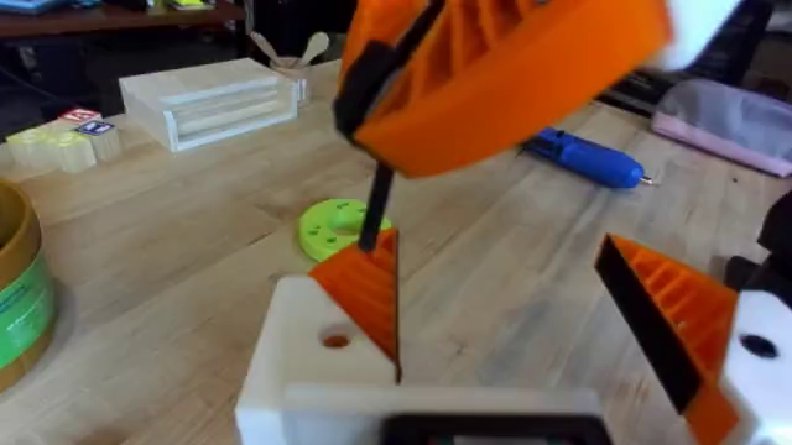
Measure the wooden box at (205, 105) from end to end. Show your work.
Physical size ~ 21.0 cm
Endpoints: (132, 117), (295, 91)
Size in the image = sqrt((295 - 132)**2 + (117 - 91)**2) = 165 px
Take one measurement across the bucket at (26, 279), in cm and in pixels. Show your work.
Physical size ~ 11.1 cm
Endpoints: (27, 198), (27, 370)
Size in the image = 370 - 198 = 172 px
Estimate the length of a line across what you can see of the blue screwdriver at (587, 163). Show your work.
Physical size ~ 4.5 cm
Endpoints: (583, 176), (594, 144)
Size in the image = sqrt((594 - 583)**2 + (176 - 144)**2) = 34 px
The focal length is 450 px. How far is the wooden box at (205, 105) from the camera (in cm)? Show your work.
Distance = focal length * physical size / size in the image = 450 * 21.0 / 165 = 57.3 cm
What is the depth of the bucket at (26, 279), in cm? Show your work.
Distance = focal length * physical size / size in the image = 450 * 11.1 / 172 = 29.0 cm
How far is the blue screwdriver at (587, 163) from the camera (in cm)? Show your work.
Distance = focal length * physical size / size in the image = 450 * 4.5 / 34 = 59.6 cm
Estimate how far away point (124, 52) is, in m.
2.773
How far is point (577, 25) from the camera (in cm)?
7.4
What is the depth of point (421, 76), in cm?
9.3
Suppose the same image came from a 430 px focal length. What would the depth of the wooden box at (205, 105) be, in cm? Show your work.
Distance = focal length * physical size / size in the image = 430 * 21.0 / 165 = 54.7 cm
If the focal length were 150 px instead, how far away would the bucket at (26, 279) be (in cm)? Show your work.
Distance = focal length * physical size / size in the image = 150 * 11.1 / 172 = 9.7 cm
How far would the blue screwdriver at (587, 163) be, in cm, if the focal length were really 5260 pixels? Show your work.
Distance = focal length * physical size / size in the image = 5260 * 4.5 / 34 = 696.2 cm
